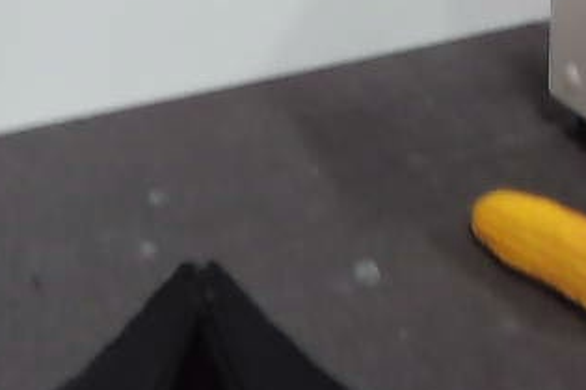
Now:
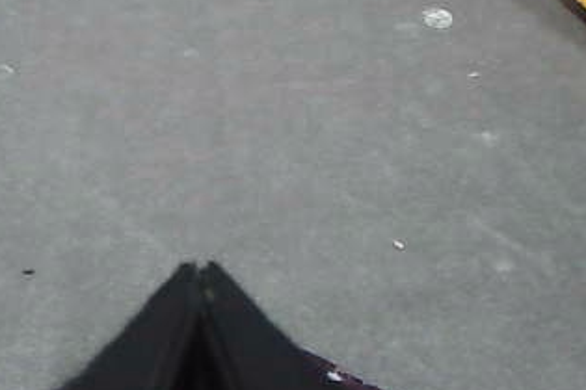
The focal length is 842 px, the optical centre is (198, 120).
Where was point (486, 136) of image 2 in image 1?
out of view
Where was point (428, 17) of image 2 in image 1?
[359, 273]
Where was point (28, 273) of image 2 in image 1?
out of view
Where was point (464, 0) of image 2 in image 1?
[388, 250]
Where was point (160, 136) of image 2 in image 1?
out of view
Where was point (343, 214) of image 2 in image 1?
out of view
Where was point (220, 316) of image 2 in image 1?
on the gripper
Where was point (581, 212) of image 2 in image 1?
out of view
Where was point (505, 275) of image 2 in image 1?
out of view
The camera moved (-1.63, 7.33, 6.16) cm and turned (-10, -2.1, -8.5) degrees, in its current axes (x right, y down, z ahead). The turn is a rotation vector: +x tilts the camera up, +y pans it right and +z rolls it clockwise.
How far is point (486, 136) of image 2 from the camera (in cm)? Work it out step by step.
Match in image 1: out of view, so can't triangulate
Estimated depth ~ 36.2 cm
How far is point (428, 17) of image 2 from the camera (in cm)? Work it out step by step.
Match in image 1: (359, 273)
Lens distortion: small
Without the rotation = (359, 273) rotated by (10, 2.1, 8.5) degrees = (375, 149)
Shift in y = 149 - 17 = 132 px
Pixels from centre = 149 - 120 = 29 px
Depth = (focal length * move down - pixels from centre * move ahead) / shift = (842 * 7.33 - 29 * 6.16) / 132 = (6171.86 - 178.64) / 132 = 5993.22 / 132 = 45.4 cm
